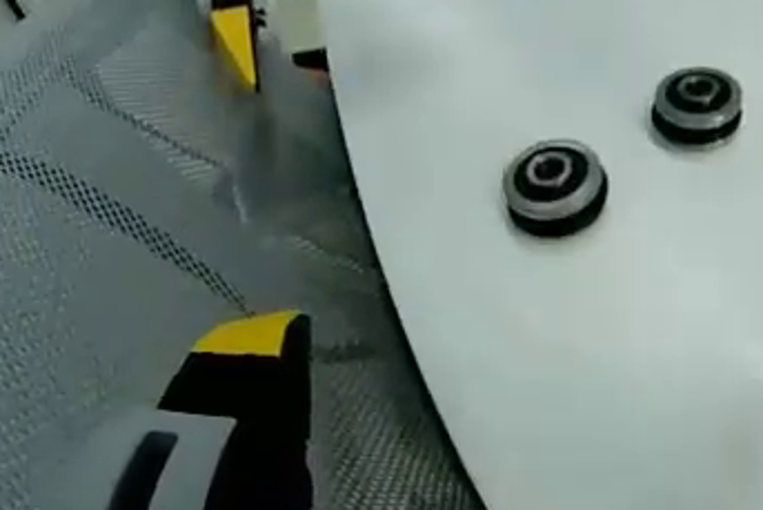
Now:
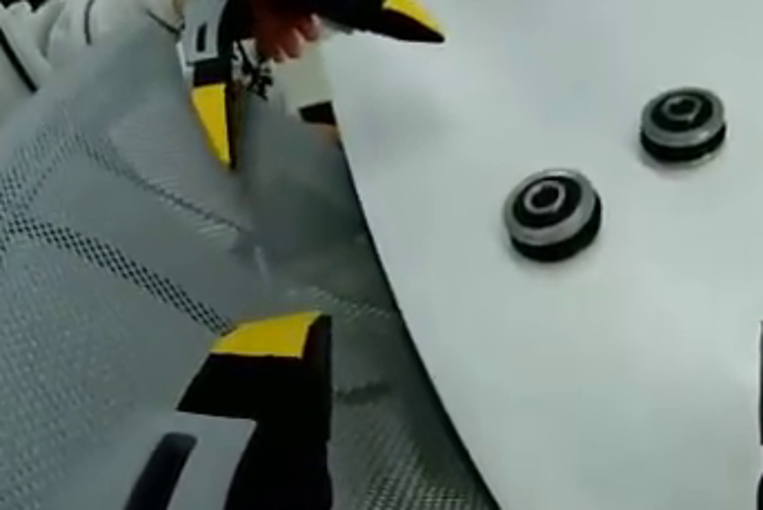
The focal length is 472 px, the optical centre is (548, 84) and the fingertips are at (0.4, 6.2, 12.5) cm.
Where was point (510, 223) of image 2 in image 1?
[510, 194]
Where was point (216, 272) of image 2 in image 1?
[195, 214]
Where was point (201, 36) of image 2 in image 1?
out of view
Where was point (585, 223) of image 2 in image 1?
[591, 200]
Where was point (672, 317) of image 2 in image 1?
[679, 306]
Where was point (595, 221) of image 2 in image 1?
[600, 198]
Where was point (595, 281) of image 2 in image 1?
[597, 262]
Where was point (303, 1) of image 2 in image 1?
out of view
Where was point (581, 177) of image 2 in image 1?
[589, 150]
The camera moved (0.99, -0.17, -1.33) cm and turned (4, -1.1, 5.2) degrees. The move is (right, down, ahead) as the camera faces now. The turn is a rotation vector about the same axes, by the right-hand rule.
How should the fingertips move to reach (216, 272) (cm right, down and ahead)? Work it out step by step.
Same point in image 1: (195, 214)
Lens distortion: too large to triangulate
Estimated depth ≈ 17.0 cm
Right of the camera ≈ -15.7 cm
Down from the camera ≈ 8.9 cm
Offset = (right, down, depth) − fingertips = (-15.7, 8.9, 17.0) − (0.4, 6.2, 12.5) = (-16.1, 2.7, 4.5) cm
Between the fingers? no
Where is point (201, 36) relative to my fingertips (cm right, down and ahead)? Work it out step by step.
Same point in image 1: out of view, so can't triangulate
Estimated depth ≈ 22.8 cm
Right of the camera ≈ -20.9 cm
Down from the camera ≈ -2.9 cm
Offset = (right, down, depth) − fingertips = (-20.9, -2.9, 22.8) − (0.4, 6.2, 12.5) = (-21.3, -9.1, 10.3) cm
Between the fingers? no
